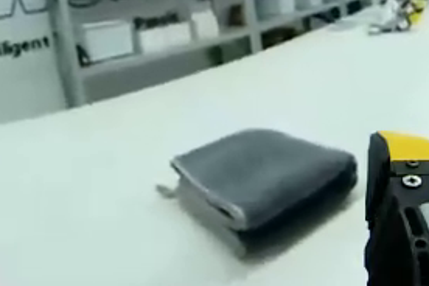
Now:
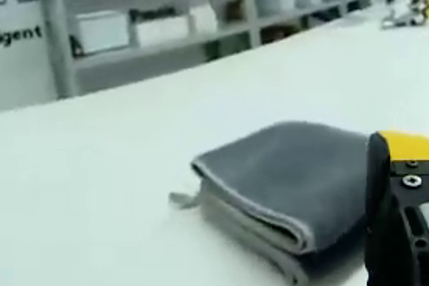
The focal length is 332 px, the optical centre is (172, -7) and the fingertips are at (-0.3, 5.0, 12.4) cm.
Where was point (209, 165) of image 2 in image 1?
[184, 165]
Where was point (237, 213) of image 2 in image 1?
[201, 201]
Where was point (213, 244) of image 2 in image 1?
[186, 225]
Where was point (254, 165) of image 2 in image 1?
[217, 164]
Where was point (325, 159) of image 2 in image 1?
[271, 160]
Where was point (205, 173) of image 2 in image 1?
[181, 171]
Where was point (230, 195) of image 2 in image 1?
[196, 186]
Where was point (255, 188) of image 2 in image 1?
[214, 182]
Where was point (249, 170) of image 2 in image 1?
[213, 168]
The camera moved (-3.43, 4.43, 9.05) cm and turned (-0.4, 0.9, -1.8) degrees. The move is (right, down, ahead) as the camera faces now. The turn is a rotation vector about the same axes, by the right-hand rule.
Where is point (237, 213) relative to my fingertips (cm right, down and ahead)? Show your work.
Same point in image 1: (201, 201)
Lens distortion: too large to triangulate
Depth by eye ≈ 22.5 cm
Right of the camera ≈ 5.3 cm
Down from the camera ≈ 18.1 cm
From the fingertips = (right, down, depth) - fingertips = (5.3, 18.1, 22.5) - (-0.3, 5.0, 12.4) = (5.6, 13.1, 10.1) cm
Is that point where the fingertips would close? no
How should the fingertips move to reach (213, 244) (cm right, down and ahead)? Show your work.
Same point in image 1: (186, 225)
Lens distortion: too large to triangulate
Depth by eye ≈ 22.5 cm
Right of the camera ≈ 3.6 cm
Down from the camera ≈ 21.8 cm
From the fingertips = (right, down, depth) - fingertips = (3.6, 21.8, 22.5) - (-0.3, 5.0, 12.4) = (3.9, 16.8, 10.1) cm
Is that point where the fingertips would close? no
